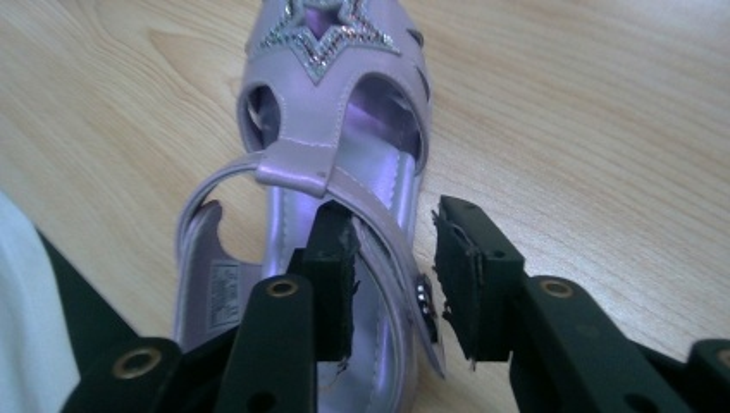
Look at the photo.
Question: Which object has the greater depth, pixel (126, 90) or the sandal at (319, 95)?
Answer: Pixel (126, 90)

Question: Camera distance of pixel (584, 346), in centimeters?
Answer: 5.4 centimetres

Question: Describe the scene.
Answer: A shiny light purple sandal with a sparkly star on its toe rests on a light wood-grain surface. Two black gripper jaws reach in from the bottom, on either side of the sandal's strap. Something white and something dark are partly visible at the left edge.

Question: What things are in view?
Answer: A light purple sandal, a wood-grain surface, black gripper jaws, and part of a white object beside a dark area at the left.

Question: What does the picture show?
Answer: A black gripper is positioned around the strap of a light purple sandal lying on a wood-grain surface.

